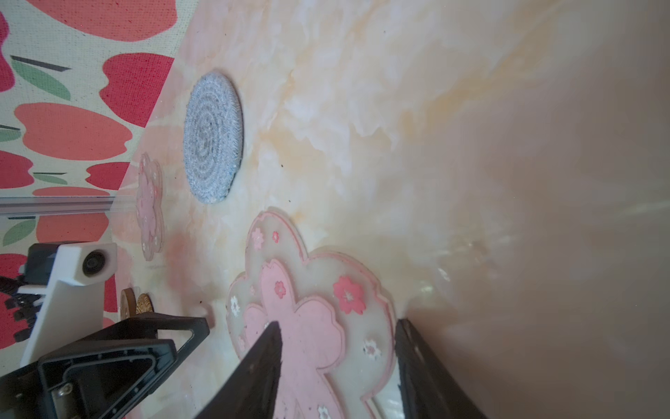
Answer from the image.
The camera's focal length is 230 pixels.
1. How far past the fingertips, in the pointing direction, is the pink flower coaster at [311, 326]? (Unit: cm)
2.6 cm
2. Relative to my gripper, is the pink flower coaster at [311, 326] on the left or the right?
Left
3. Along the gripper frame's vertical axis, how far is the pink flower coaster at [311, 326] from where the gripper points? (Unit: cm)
Down 3.0 cm
